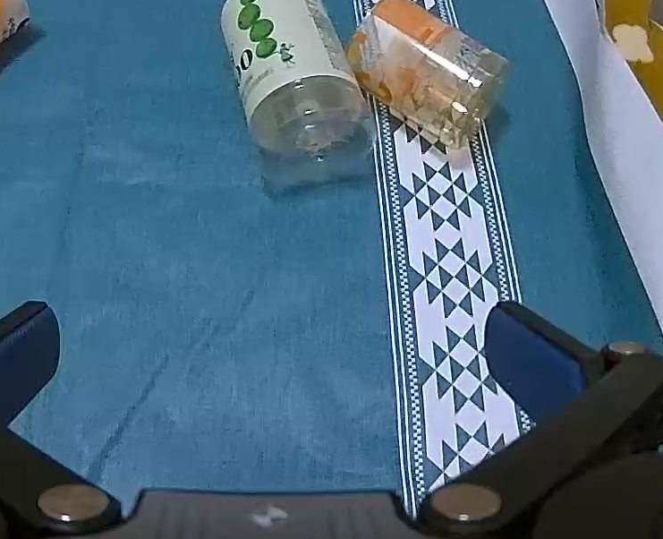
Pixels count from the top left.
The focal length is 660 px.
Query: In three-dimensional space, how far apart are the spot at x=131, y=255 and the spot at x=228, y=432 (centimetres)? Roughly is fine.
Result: 11 cm.
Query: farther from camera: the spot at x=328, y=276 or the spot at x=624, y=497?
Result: The spot at x=328, y=276.
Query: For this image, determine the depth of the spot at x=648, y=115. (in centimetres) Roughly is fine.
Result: 33 cm.
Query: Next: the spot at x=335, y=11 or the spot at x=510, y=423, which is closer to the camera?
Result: The spot at x=510, y=423.
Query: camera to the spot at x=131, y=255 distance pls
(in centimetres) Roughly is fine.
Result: 34 cm.
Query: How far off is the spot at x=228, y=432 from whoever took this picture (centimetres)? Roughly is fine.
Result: 30 cm.
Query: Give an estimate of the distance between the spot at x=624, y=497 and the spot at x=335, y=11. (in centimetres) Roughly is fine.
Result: 42 cm.
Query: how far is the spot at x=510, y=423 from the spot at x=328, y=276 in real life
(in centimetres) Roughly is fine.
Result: 12 cm.
